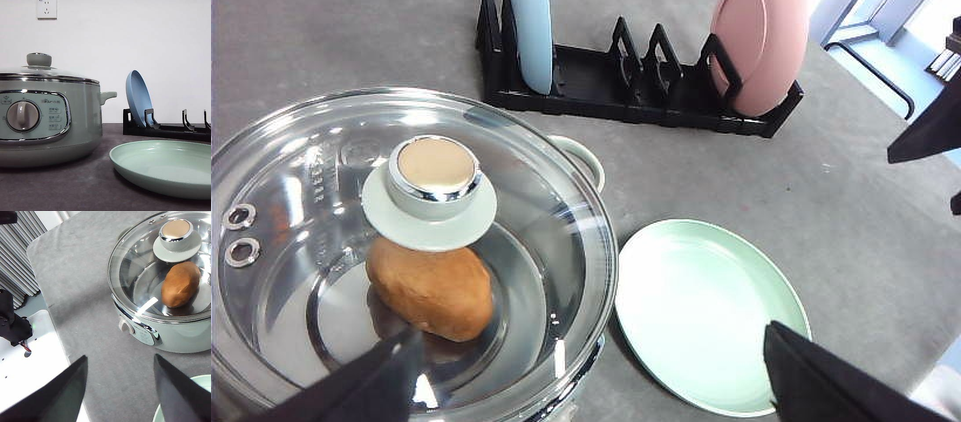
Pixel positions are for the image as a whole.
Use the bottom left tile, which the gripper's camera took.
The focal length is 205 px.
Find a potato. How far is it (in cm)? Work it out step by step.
Location: (180, 283)
Endpoints: (165, 305), (195, 264)
Apparent size = √((195 − 165)² + (305 − 264)²) = 51 px
Real size ≈ 9.0 cm
Depth = focal length × real size / apparent size = 205 × 9.0 / 51 = 36.2 cm
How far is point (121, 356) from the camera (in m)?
0.425
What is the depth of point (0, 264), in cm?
139.0
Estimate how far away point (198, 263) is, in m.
0.419
